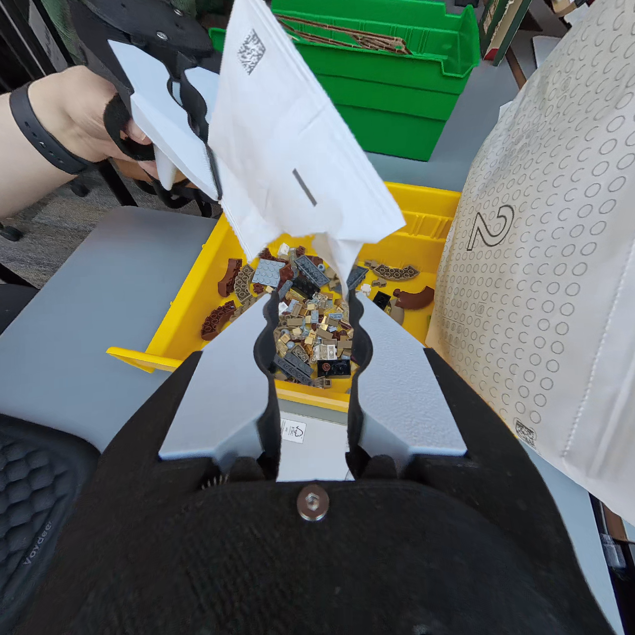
Operator: Tell me how far into the scene pixel (x=102, y=53) sits, measured from the camera.
Robot: 14.1 cm
Operator: Estimate the distance between the camera and pixel (x=496, y=512).
Robot: 5.2 cm
Operator: Where along the depth axis is pixel (x=591, y=277), counting from the camera?
Robot: 11.2 cm
Operator: Of pixel (x=443, y=400) and pixel (x=368, y=324), which one is farther from the camera?
Robot: pixel (x=368, y=324)
Operator: What's the range from the camera to pixel (x=181, y=55)?
Robot: 17.3 cm
Operator: how far is pixel (x=102, y=53) from pixel (x=181, y=55) in real life
Robot: 5.2 cm
